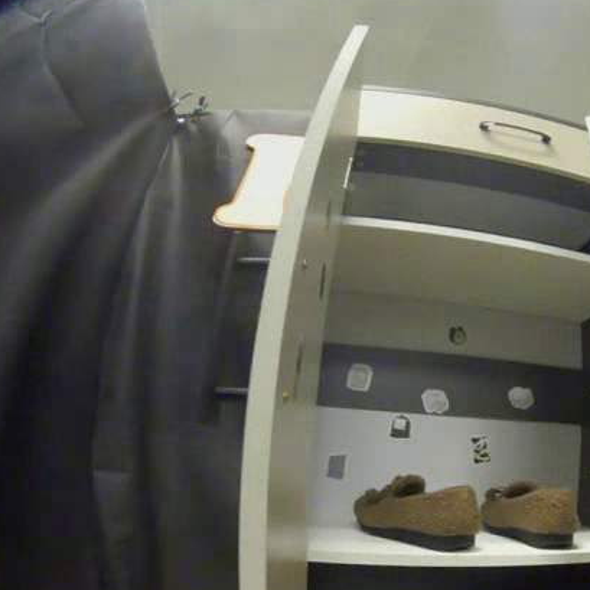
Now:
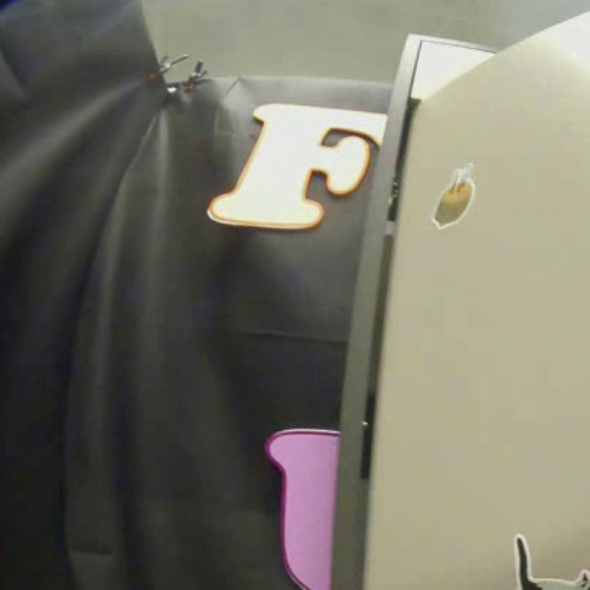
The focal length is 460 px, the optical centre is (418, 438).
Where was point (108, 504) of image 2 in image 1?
[128, 430]
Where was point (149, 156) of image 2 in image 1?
[166, 174]
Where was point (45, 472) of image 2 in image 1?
[83, 399]
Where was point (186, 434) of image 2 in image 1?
[192, 379]
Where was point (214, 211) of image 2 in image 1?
[217, 217]
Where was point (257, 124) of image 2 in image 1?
[249, 151]
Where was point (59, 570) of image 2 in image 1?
[84, 477]
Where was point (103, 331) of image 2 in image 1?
[133, 303]
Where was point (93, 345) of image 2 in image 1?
[125, 313]
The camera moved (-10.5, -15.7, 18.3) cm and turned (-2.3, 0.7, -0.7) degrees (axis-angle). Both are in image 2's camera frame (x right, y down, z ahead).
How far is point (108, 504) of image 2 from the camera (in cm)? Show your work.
In image 1: (128, 430)
Lens distortion: too large to triangulate
Depth by eye: about 53.4 cm
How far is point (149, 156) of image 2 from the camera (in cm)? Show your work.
In image 1: (166, 174)
Lens distortion: too large to triangulate
Depth by eye: about 54.5 cm
